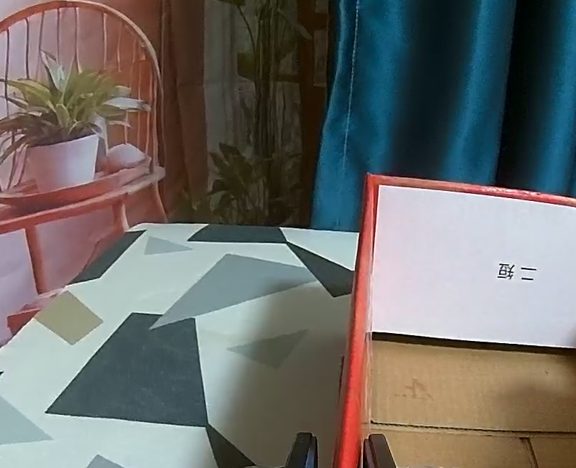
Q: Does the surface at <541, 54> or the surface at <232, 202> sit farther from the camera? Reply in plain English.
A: The surface at <232, 202>, I'd say.
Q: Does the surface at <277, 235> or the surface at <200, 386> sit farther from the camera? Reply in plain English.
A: The surface at <277, 235>, I'd say.
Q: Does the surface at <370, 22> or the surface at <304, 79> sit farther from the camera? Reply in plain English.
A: The surface at <304, 79>, I'd say.
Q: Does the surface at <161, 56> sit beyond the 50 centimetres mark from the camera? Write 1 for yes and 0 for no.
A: 1
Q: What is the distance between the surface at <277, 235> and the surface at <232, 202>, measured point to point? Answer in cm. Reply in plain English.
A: Best guess: 63.5 centimetres.
